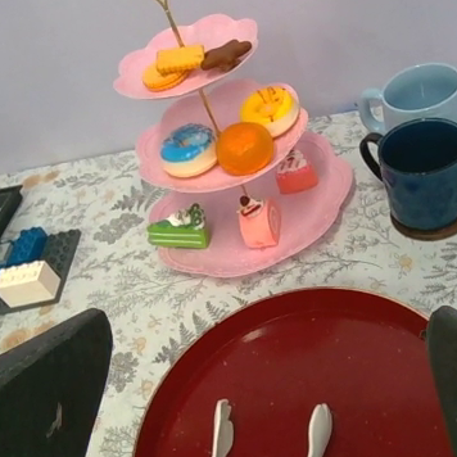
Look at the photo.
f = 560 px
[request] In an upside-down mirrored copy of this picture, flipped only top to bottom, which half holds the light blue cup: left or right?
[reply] right
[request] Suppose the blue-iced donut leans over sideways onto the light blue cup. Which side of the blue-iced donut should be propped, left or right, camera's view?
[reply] right
